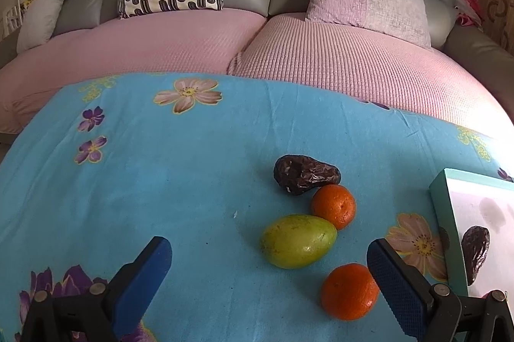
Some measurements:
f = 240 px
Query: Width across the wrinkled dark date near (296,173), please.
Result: ~27 millimeters
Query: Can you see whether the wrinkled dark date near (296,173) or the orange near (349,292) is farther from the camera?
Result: The wrinkled dark date
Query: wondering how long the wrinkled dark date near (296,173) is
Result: ~57 millimeters
